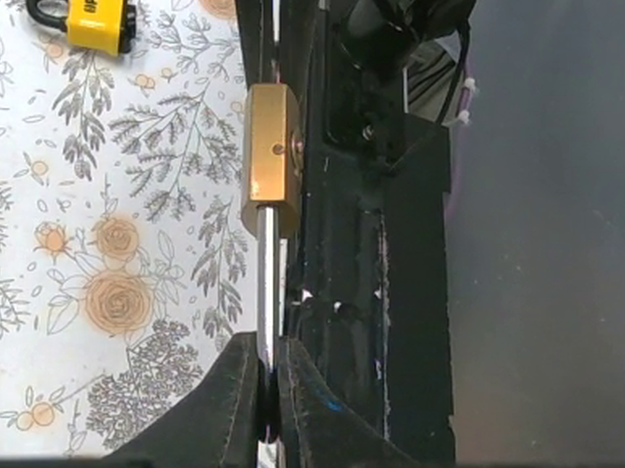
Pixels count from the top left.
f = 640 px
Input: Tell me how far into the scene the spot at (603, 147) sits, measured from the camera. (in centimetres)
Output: approx. 63.5 centimetres
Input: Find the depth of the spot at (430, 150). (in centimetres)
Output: approx. 53.1 centimetres
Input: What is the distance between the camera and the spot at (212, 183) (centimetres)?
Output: approx. 43.4 centimetres
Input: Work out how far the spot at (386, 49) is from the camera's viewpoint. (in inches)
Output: approx. 19.7 inches
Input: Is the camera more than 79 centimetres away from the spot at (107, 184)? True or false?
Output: false
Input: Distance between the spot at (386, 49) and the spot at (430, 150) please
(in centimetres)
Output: approx. 8.9 centimetres
